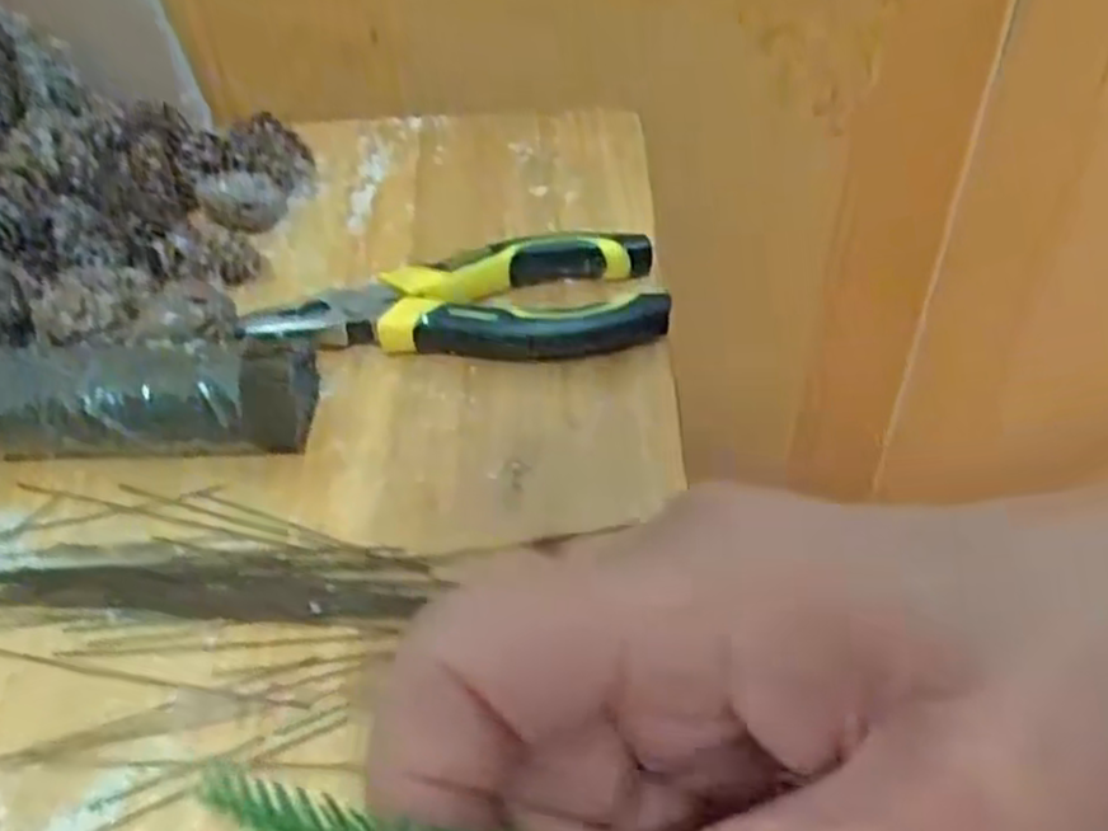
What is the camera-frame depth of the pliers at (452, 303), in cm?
33.4
